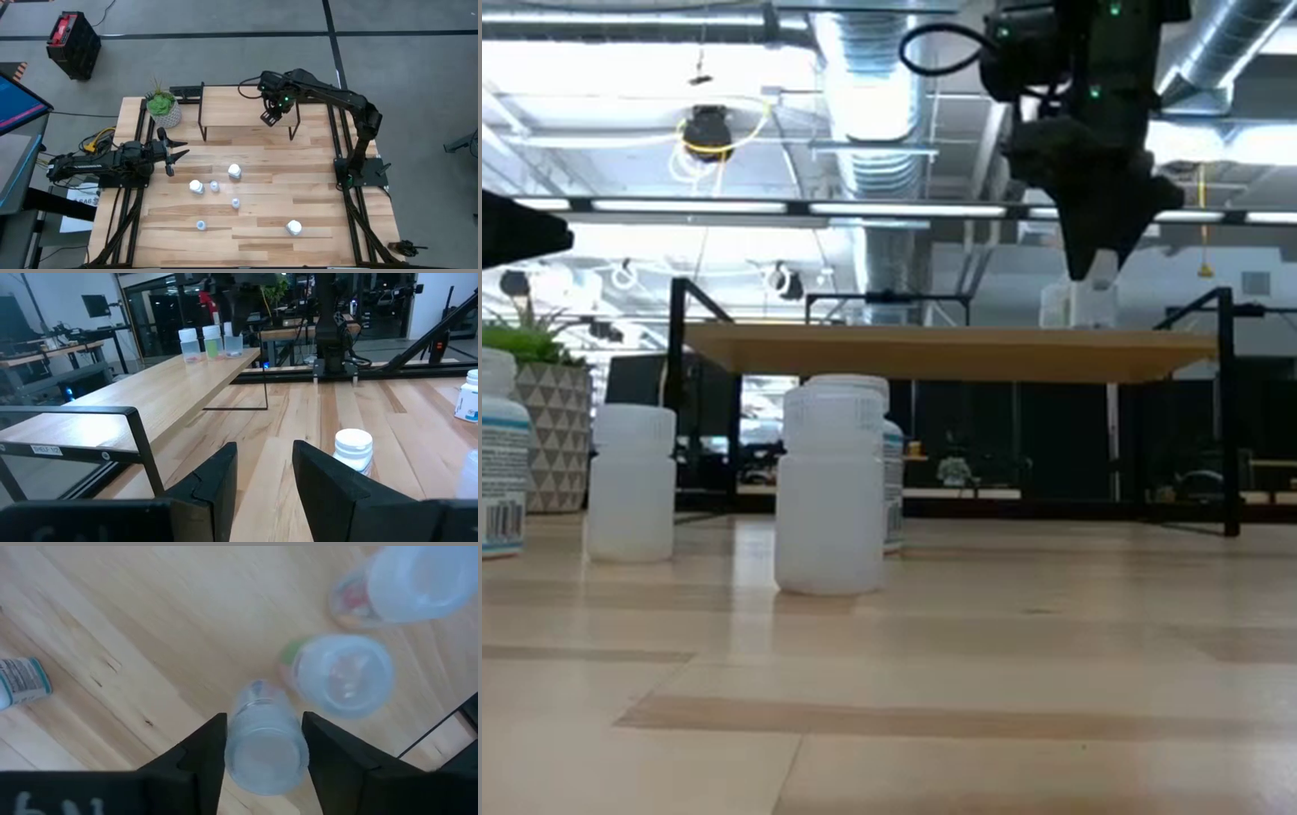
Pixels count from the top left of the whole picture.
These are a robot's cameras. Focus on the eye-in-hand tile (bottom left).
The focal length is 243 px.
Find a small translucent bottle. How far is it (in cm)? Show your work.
Location: (266, 742)
Endpoints: (227, 737), (304, 737)
Span in pixels = 304 - 227 = 77 px
Physical span ≈ 2.8 cm
Distance = focal length · physical span / span in pixels = 243 · 2.8 / 77 = 8.8 cm
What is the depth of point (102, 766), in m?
0.30
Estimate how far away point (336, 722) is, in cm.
30.5
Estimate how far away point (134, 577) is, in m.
0.27
